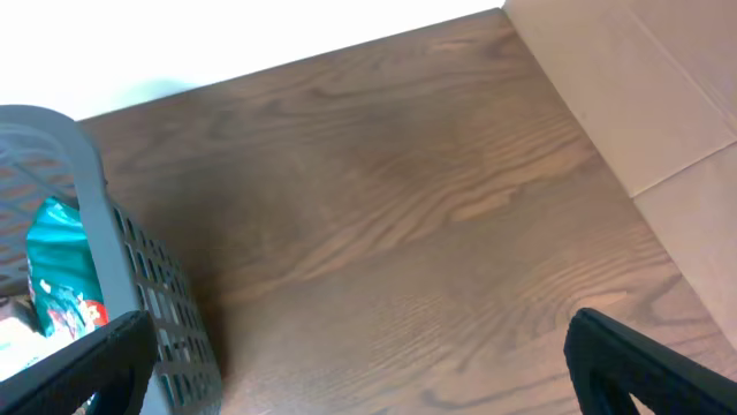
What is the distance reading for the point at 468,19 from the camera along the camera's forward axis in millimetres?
681

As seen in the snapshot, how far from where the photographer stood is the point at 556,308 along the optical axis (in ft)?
1.64

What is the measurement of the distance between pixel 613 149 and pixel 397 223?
1.157 feet

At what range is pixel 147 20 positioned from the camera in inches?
18.66

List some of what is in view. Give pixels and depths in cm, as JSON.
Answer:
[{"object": "container", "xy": [116, 265], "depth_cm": 22.1}]

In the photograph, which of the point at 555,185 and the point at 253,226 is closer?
the point at 253,226

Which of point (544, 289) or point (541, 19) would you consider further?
point (541, 19)

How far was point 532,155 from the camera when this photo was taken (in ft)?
1.92

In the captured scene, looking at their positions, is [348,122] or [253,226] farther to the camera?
[348,122]

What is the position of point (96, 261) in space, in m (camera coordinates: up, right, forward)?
(-0.033, -0.161, 0.221)

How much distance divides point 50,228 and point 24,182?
2.96 inches

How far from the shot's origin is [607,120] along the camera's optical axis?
1.841 ft

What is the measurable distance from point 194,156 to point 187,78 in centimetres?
12.8

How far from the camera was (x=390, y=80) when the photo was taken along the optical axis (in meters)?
0.62

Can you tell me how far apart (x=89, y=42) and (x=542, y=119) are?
2.172 ft

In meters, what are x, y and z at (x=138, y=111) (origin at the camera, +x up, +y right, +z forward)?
(0.149, -0.357, 0.585)

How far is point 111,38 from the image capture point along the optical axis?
0.48 meters

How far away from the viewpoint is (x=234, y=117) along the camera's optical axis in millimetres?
587
